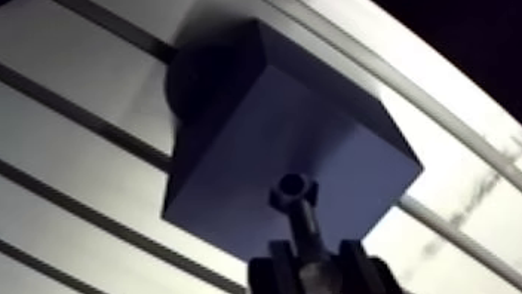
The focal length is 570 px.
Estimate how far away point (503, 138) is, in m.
0.275
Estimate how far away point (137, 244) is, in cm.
31.7
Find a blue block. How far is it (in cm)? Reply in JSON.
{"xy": [279, 119], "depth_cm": 19.8}
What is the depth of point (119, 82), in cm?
26.5
